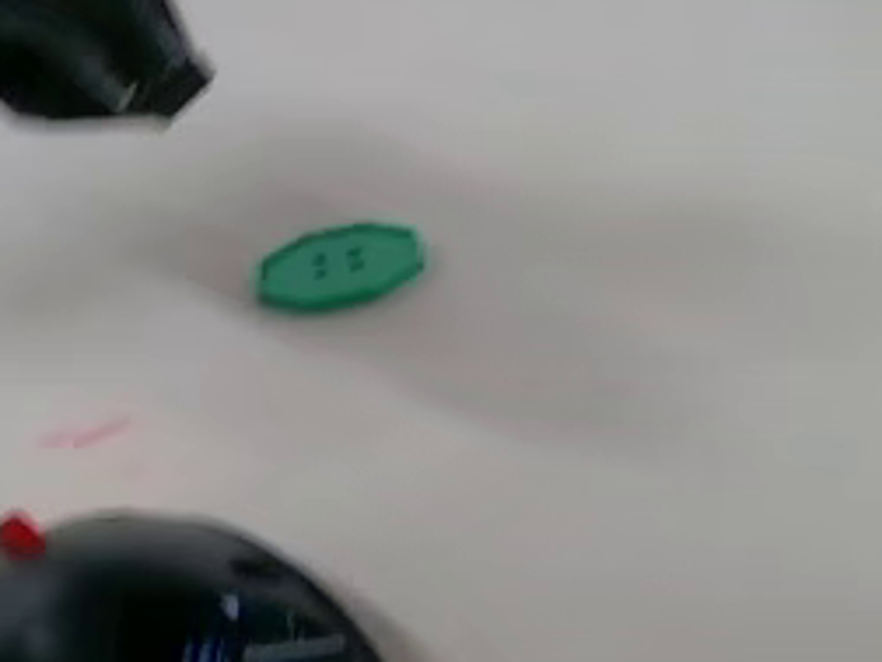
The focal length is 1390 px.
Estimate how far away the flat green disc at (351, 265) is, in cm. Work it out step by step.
Physical size ≈ 4.8 cm
Endpoints: (252, 282), (424, 254)
Size in pixels = √((424 − 252)² + (282 − 254)²) = 174 px
Depth = focal length × physical size / size in pixels = 1390 × 4.8 / 174 = 38.3 cm
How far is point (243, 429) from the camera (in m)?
0.317
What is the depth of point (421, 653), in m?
0.238
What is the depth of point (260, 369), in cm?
34.2
